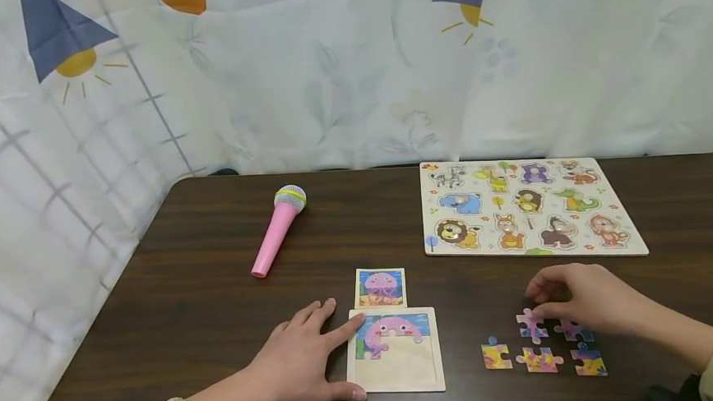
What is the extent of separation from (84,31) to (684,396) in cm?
81.2

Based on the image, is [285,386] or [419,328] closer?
[285,386]

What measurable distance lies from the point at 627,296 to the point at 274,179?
0.570 meters

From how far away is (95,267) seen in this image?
1.721ft

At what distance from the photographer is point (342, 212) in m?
0.632

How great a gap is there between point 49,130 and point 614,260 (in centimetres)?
74.4

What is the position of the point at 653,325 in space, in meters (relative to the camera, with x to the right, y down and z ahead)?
(0.266, 0.125, 0.339)

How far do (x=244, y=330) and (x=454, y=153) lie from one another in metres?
0.479

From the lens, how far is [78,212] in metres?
0.500

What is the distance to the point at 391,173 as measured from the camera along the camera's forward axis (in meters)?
0.703

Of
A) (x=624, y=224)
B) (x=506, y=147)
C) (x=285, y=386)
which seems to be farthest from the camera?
(x=506, y=147)

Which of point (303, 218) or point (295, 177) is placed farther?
point (295, 177)

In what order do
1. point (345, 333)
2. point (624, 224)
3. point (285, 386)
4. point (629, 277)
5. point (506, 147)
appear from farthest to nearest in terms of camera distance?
point (506, 147) → point (624, 224) → point (629, 277) → point (345, 333) → point (285, 386)

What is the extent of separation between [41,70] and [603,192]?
2.610ft

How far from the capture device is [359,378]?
427mm

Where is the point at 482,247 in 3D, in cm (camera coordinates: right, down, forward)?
(18.2, 7.5, 54.9)

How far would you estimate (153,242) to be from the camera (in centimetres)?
62.4

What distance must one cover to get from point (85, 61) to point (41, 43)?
0.070 meters

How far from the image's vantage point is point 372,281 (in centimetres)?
52.9

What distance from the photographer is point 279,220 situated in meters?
0.595

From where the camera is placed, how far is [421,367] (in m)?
0.430

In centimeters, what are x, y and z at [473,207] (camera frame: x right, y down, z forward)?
(18.7, 1.2, 61.2)

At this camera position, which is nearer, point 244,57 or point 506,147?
point 244,57
